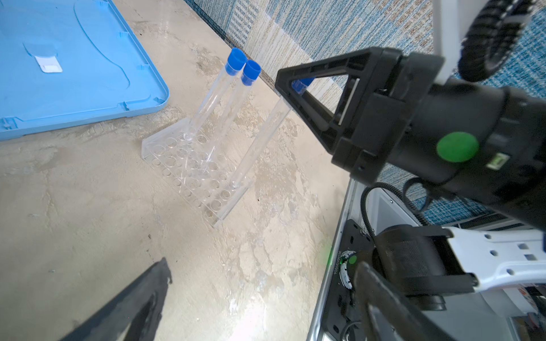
Q1. Point to the table. It may not be in the frame, in which case answer none.
A1. [88, 192]

